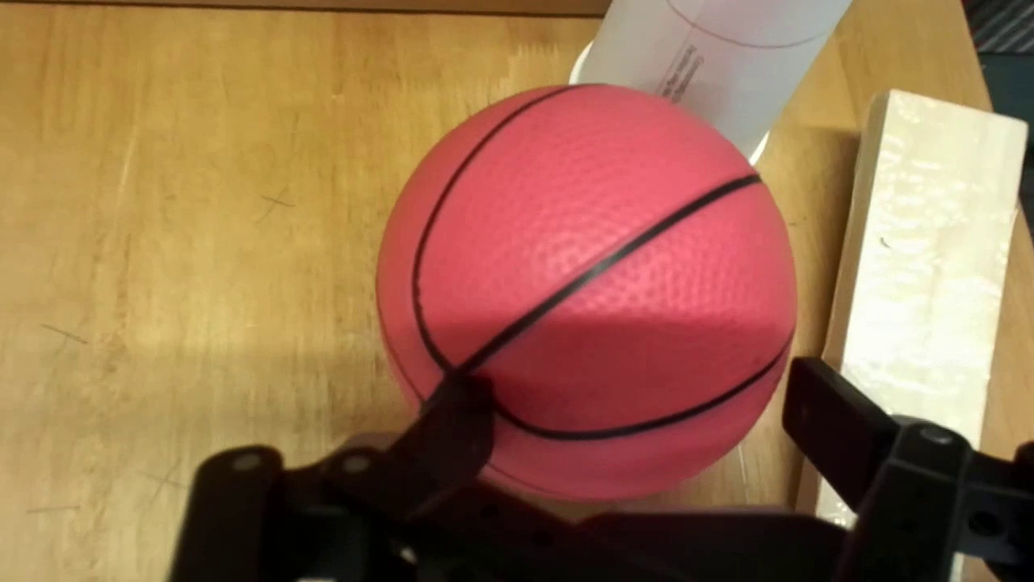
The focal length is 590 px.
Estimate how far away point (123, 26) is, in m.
0.26
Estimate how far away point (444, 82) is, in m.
0.26
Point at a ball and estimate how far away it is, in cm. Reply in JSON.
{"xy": [586, 261], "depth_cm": 13.1}
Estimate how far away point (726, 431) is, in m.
0.15
